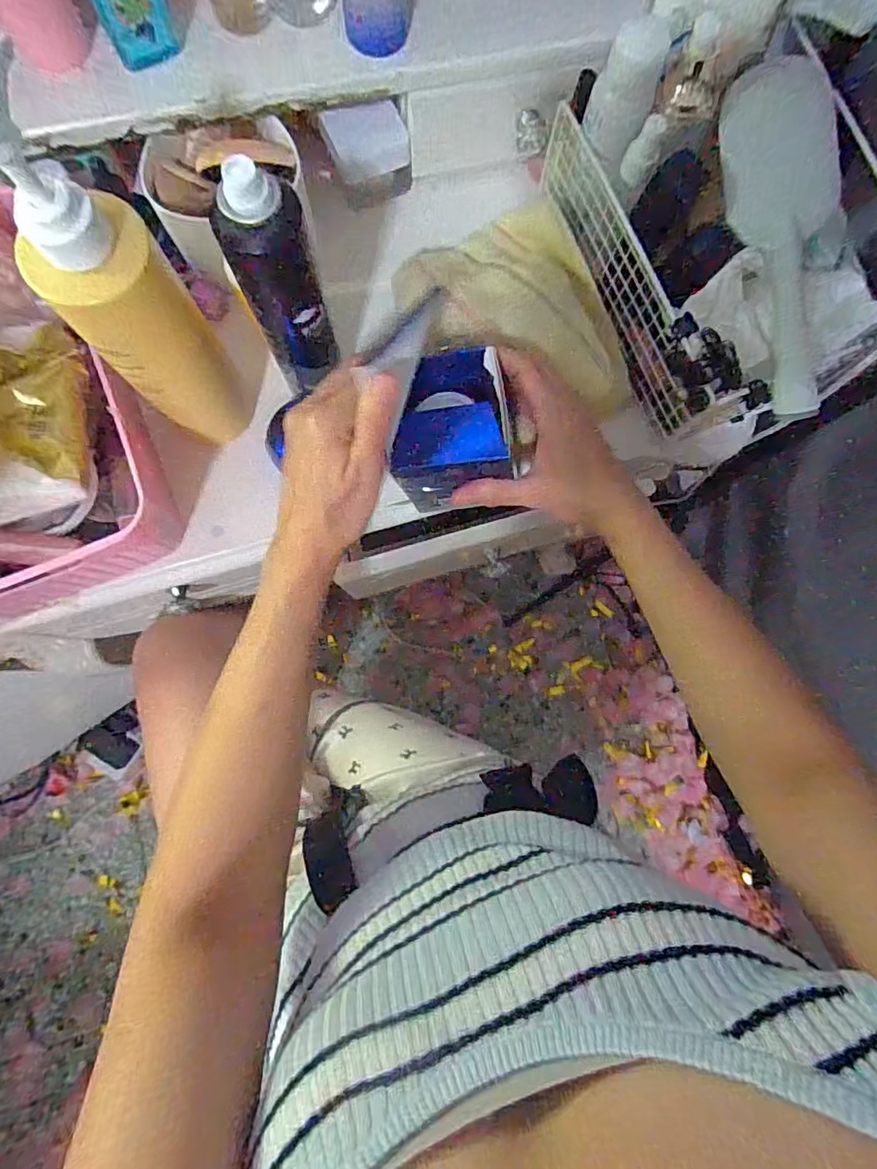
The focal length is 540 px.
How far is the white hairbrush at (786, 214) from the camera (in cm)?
36.3
